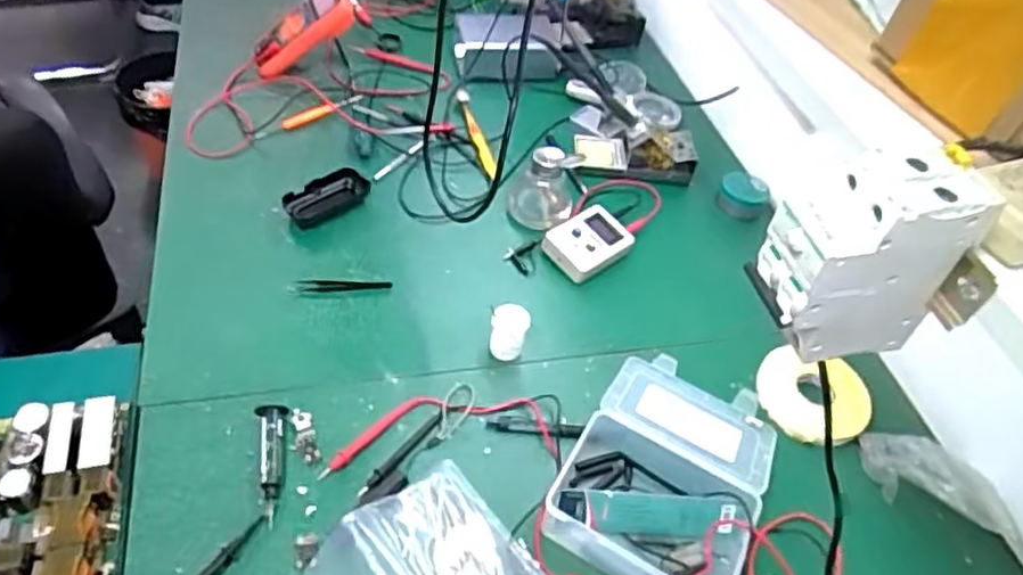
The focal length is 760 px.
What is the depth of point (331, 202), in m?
0.952
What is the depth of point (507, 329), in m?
0.802
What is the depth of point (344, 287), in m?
0.890
